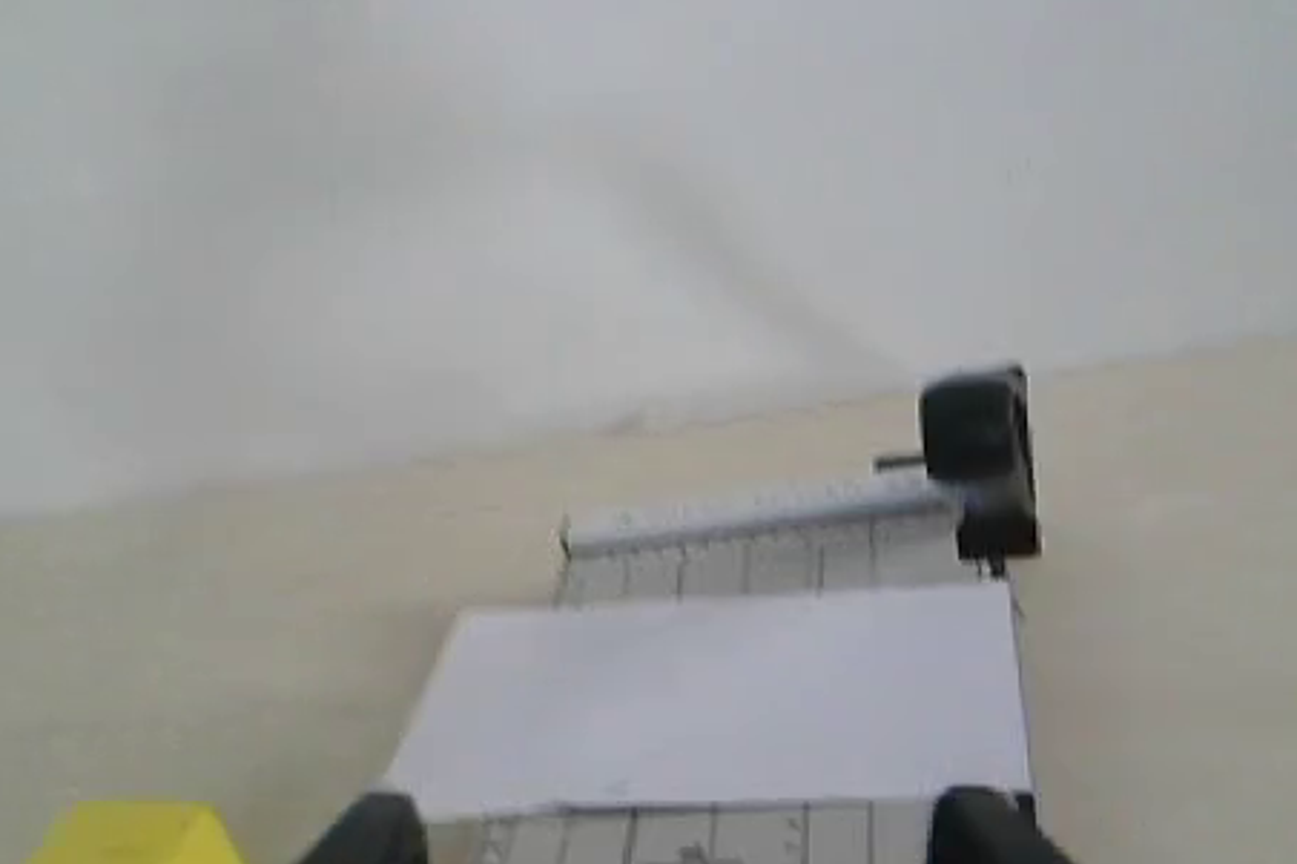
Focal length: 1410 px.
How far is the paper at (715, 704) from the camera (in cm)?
53.0
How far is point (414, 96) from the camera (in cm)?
67.2
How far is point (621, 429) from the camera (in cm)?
76.5
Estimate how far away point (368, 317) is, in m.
0.748
